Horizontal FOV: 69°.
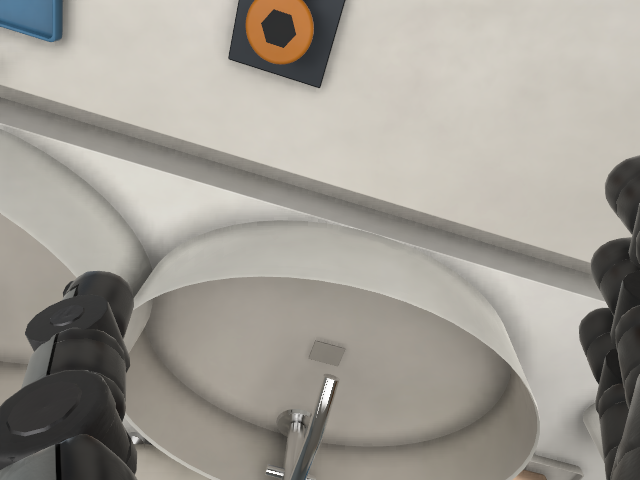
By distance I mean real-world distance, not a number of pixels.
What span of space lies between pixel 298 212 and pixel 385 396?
360mm

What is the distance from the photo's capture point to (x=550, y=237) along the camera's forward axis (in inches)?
24.43

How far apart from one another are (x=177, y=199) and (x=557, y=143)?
19.25 inches

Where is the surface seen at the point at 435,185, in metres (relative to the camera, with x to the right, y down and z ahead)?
(0.148, -0.070, 0.595)

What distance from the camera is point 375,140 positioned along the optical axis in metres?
0.57

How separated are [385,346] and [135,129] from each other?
49.3cm

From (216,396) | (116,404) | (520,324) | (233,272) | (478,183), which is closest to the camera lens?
(116,404)

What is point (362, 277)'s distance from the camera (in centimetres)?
53.7

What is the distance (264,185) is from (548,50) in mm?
387

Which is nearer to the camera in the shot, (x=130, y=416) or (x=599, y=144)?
(x=599, y=144)

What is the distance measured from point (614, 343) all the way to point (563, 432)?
0.84 metres

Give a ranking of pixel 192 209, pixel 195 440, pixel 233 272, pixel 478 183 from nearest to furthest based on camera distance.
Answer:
pixel 233 272, pixel 478 183, pixel 192 209, pixel 195 440

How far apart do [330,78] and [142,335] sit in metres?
0.48

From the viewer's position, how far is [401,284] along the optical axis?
0.55 metres

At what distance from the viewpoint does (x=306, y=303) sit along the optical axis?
0.69 meters

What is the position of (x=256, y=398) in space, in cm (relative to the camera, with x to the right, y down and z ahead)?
(-10.9, 27.3, 79.8)

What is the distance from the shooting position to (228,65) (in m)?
0.54

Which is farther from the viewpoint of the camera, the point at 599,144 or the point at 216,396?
the point at 216,396

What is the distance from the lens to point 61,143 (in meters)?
0.60

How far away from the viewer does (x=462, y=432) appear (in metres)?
0.79

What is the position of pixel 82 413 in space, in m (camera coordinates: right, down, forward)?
(-0.043, 0.032, 0.085)

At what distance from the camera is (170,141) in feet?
2.21

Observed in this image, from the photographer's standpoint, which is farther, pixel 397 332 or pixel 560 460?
pixel 560 460
